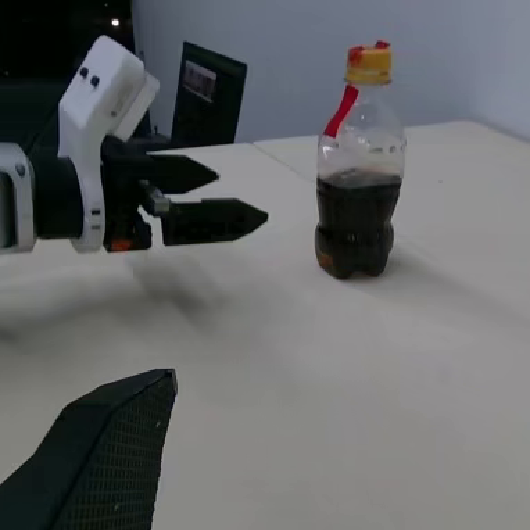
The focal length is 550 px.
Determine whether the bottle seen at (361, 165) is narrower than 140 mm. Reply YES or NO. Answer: YES
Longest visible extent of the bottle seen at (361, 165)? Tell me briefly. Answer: Estimated 154 mm.
